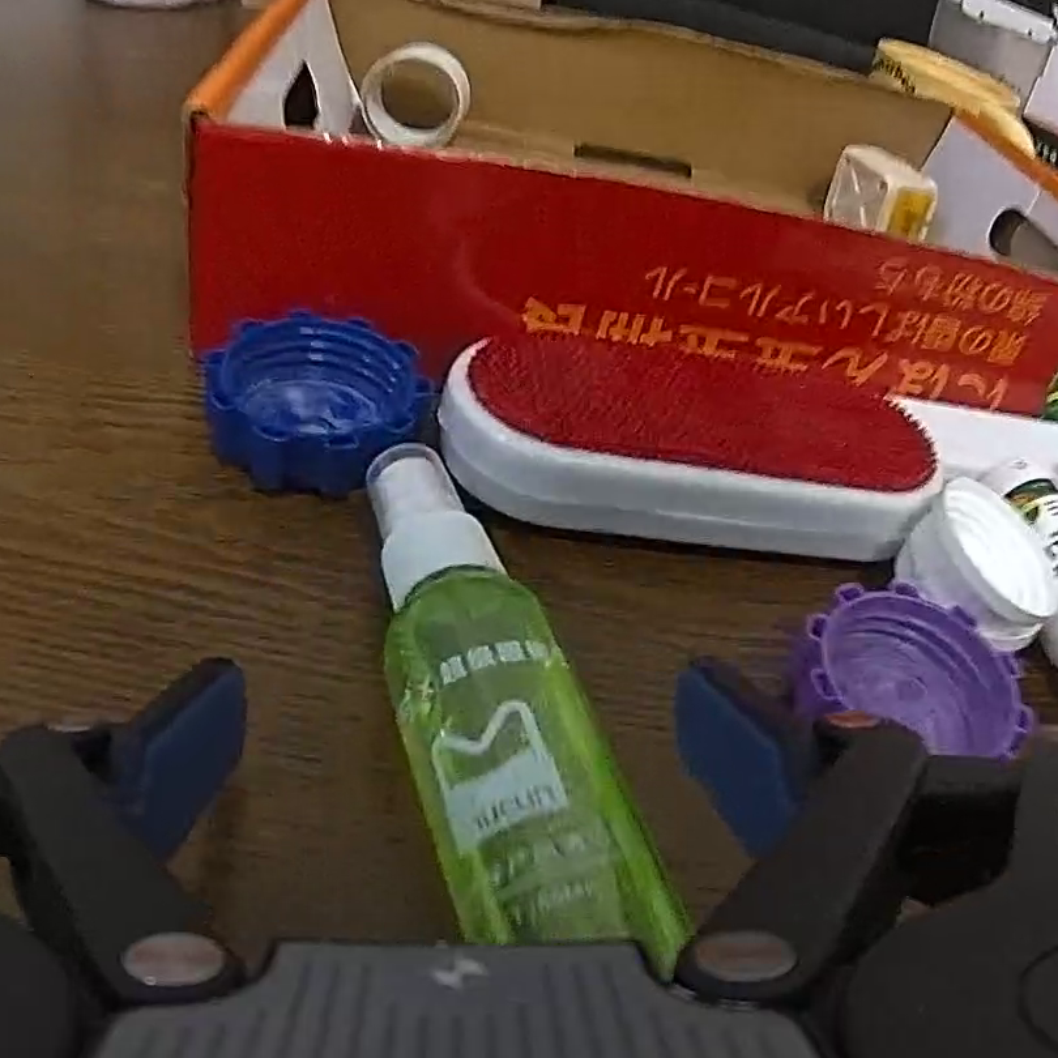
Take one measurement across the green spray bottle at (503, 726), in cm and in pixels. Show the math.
True size ≈ 2.9 cm
Edge pixels: (410, 770), (582, 690)
Apparent size = √((582 - 410)² + (770 - 690)²) = 190 px
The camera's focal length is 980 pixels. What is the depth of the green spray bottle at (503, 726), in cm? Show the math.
Distance from the camera = focal length × true size / apparent size = 980 × 2.9 / 190 = 15.0 cm
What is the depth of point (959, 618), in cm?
19.2
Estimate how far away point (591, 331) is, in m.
0.259
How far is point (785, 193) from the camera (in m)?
0.465
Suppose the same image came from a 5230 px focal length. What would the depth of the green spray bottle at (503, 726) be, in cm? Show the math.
Distance from the camera = focal length × true size / apparent size = 5230 × 2.9 / 190 = 79.8 cm
